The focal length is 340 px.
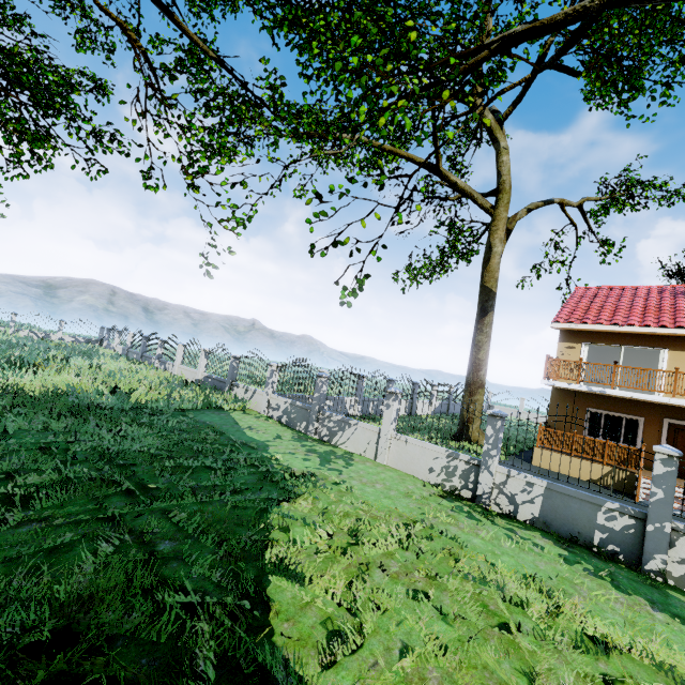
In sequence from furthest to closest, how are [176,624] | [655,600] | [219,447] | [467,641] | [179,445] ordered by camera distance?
[219,447] → [179,445] → [655,600] → [467,641] → [176,624]

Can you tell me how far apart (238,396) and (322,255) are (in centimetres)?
1107

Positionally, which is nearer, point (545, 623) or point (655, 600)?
point (545, 623)

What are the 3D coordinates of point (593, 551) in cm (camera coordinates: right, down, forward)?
(519, 433, 709)

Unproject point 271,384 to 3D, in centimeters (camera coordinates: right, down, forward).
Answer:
(-314, 187, 1512)

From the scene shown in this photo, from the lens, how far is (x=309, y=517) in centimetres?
624

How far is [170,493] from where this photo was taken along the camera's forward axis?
6145mm

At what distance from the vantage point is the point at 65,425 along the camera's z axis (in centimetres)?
900

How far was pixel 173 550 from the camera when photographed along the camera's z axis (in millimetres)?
4637

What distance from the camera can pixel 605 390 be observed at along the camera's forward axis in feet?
43.3

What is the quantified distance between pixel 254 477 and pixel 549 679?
585 cm

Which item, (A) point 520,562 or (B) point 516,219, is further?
(B) point 516,219

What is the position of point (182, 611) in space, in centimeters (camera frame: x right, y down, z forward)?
(-170, 286, 364)

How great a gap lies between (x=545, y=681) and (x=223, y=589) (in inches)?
142

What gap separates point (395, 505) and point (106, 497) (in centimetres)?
547

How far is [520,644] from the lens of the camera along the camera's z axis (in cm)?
389

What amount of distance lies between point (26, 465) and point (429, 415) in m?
23.4

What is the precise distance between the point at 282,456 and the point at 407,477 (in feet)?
11.6

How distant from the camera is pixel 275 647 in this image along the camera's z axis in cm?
341

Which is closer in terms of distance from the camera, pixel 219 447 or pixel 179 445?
pixel 179 445

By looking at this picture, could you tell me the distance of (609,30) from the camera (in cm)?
1588

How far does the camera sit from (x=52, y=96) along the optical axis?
944 inches

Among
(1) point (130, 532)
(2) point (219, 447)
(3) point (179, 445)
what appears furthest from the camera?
(2) point (219, 447)
